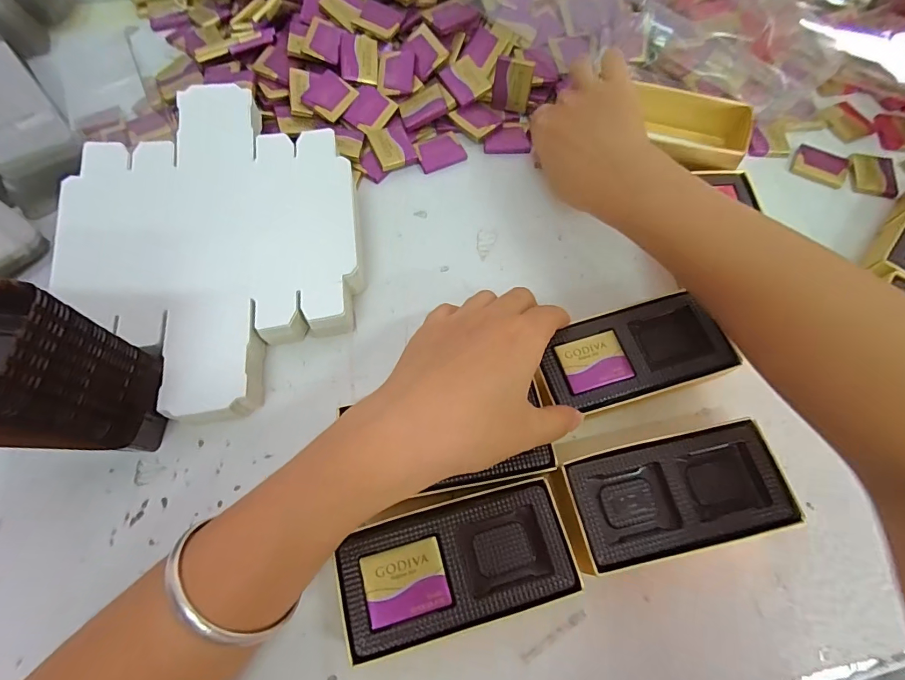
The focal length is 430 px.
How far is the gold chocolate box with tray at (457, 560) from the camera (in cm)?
22.3
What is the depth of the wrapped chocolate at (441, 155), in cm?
36.1
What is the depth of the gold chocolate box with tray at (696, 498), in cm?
23.7
